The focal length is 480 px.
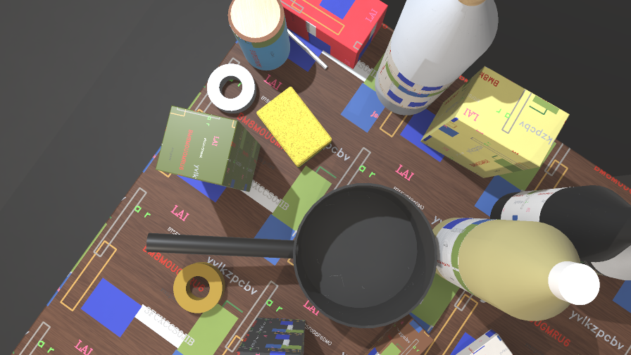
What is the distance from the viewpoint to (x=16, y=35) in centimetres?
160.2

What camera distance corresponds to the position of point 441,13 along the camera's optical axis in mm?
406

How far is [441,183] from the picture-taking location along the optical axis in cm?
66.9

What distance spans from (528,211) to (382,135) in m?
0.218

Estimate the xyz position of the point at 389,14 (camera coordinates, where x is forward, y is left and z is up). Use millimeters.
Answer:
(1415, -217, 477)

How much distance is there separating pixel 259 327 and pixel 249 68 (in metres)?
0.351

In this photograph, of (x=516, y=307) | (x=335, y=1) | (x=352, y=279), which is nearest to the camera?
(x=516, y=307)

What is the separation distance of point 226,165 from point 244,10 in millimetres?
198

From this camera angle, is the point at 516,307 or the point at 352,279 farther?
the point at 352,279

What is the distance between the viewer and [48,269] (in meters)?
1.549

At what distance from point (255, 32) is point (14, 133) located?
1369mm

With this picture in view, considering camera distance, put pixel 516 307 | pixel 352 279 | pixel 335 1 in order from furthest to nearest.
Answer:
pixel 352 279 → pixel 335 1 → pixel 516 307

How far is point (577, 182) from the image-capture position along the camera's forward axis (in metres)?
0.667

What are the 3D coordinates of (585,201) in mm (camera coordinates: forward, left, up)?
(459, -256, -23)

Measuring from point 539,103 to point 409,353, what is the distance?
0.338 metres

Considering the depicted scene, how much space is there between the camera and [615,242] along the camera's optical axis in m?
0.431

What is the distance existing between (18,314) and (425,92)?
1.553 m

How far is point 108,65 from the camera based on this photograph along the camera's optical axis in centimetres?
159.2

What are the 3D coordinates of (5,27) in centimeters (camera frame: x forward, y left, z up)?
(160.4, 102.6, 49.9)

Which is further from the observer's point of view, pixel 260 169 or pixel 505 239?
pixel 260 169

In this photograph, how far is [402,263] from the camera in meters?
0.658

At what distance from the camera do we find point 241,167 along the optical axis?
566 millimetres
